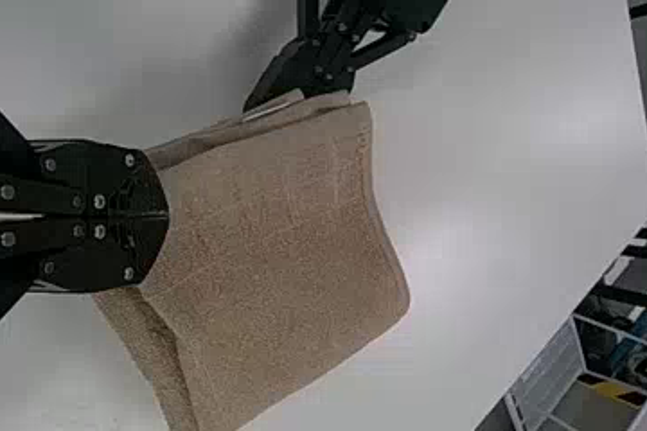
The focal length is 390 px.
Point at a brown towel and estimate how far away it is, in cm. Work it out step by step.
Location: (272, 291)
Edges: (110, 323), (378, 215)
Apparent size = √((378 - 110)² + (323 - 215)²) = 289 px
Real size ≈ 19.1 cm
Depth = focal length × real size / apparent size = 390 × 19.1 / 289 = 25.8 cm
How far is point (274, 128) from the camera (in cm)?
23.5
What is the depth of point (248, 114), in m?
0.235
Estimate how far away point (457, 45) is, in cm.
36.2
